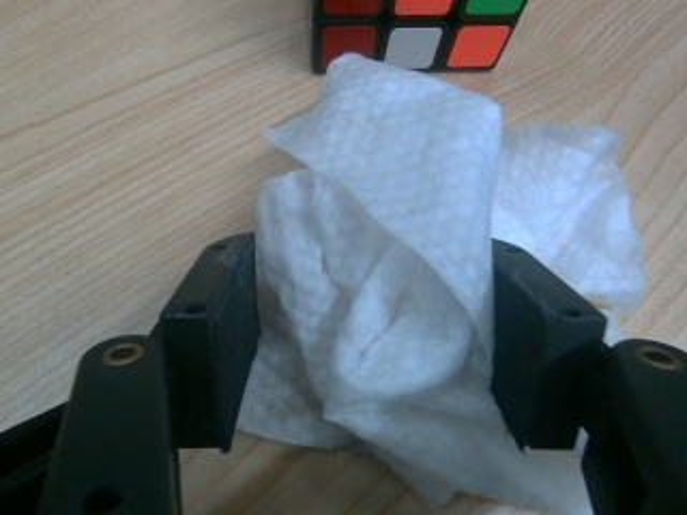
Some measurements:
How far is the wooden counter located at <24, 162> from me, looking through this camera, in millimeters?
About 118 mm
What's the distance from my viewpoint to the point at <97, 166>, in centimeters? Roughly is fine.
About 12 cm
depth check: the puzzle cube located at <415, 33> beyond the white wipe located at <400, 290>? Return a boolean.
True
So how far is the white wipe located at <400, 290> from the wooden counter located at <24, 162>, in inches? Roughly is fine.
About 4 in
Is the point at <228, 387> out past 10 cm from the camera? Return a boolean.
False
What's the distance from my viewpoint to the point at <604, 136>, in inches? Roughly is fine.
About 4 in
